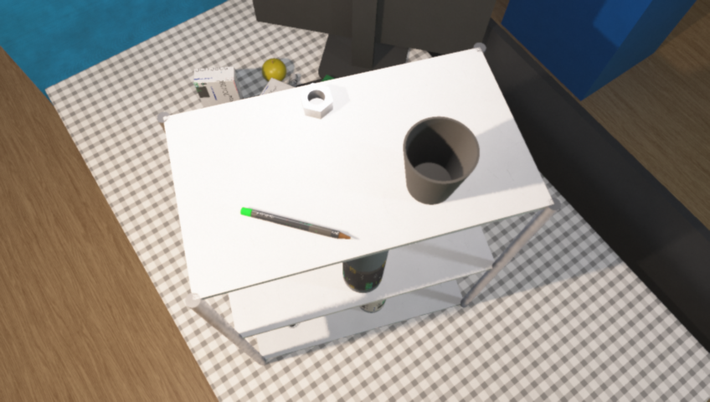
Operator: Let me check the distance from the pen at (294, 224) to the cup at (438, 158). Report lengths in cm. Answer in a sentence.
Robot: Going straight from the pen at (294, 224) to the cup at (438, 158) covers 19.5cm.
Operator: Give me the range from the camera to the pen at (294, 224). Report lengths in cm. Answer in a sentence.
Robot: As far as I can tell, the pen at (294, 224) is 61.9cm from the camera.
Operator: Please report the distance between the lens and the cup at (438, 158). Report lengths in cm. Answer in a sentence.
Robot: The range from the camera to the cup at (438, 158) is 65.2cm.
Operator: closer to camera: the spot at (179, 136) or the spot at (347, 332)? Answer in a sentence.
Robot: The nearer to the camera, of the spot at (179, 136) and the spot at (347, 332), is the spot at (179, 136).
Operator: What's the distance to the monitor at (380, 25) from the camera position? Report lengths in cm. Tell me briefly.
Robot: The monitor at (380, 25) is at a depth of 126.1cm.
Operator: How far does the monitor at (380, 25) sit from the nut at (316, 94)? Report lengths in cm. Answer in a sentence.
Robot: The vector from the nut at (316, 94) to the monitor at (380, 25) has a length of 64.2cm.
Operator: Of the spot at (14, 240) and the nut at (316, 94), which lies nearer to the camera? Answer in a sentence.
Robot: The spot at (14, 240) and the nut at (316, 94) differ in depth, and the closer of them is the nut at (316, 94).
